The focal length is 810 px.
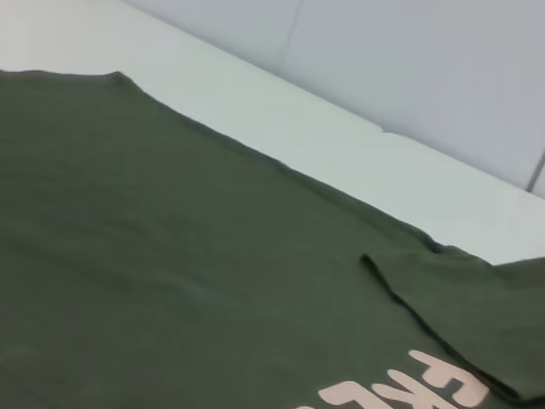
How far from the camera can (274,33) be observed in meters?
1.15

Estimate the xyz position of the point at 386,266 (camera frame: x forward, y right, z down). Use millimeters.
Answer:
(567, 78, 43)

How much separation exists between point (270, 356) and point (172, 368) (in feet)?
0.21

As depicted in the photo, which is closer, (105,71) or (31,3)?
(105,71)

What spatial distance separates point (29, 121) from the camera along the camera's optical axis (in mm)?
634

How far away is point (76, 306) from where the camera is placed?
40.2 cm

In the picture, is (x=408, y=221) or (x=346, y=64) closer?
(x=408, y=221)

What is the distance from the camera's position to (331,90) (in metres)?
1.11

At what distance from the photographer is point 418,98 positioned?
1038 mm

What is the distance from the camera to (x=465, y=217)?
78.7 centimetres

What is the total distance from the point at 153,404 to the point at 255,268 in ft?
0.56

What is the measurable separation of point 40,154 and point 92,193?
67 millimetres

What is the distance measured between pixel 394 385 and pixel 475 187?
50.5cm

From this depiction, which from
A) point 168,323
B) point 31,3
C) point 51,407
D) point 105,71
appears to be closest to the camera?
point 51,407

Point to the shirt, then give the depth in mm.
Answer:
(61, 270), 430 mm

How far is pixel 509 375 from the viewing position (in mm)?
482

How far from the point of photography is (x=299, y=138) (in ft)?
2.83

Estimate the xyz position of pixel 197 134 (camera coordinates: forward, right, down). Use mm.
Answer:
(747, -70, -65)
